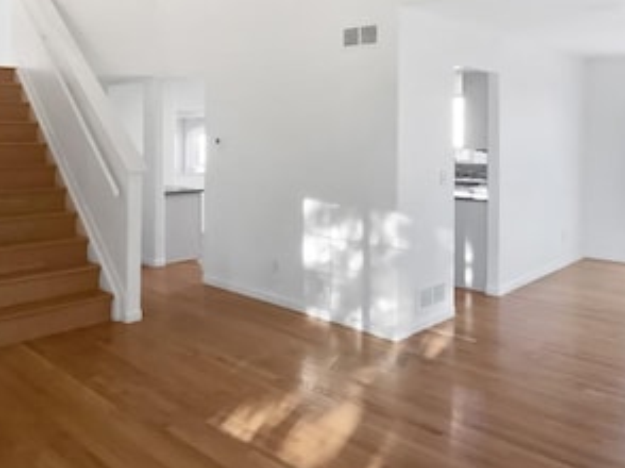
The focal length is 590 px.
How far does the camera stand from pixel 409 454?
2941 mm

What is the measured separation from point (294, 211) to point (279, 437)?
8.11 ft

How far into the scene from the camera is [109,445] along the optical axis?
3.14 meters

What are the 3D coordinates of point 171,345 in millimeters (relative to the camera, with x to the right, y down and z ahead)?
(-1001, 792, 4560)

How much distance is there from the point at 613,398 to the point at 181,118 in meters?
7.38

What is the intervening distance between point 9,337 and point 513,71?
16.0 ft

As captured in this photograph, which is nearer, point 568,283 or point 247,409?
point 247,409

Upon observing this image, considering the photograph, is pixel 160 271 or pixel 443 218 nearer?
pixel 443 218

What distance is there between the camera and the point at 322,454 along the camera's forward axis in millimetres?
2974

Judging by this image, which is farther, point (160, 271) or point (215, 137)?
point (160, 271)

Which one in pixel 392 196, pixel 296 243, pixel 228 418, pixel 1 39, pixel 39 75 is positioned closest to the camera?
pixel 228 418

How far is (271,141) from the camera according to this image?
213 inches

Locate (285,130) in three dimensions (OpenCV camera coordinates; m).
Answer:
(-0.21, -0.93, 5.26)

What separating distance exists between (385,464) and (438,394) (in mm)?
848

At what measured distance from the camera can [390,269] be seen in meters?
4.56

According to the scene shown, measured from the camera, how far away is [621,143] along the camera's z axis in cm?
677

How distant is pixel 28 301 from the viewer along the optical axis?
504 centimetres

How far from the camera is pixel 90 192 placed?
560cm

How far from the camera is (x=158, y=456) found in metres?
3.01

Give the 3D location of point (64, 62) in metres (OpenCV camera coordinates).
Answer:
(-2.38, -1.70, 5.95)

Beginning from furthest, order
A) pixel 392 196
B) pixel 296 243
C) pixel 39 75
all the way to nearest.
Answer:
1. pixel 39 75
2. pixel 296 243
3. pixel 392 196

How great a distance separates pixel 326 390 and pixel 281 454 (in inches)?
30.3

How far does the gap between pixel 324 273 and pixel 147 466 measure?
2.44 m
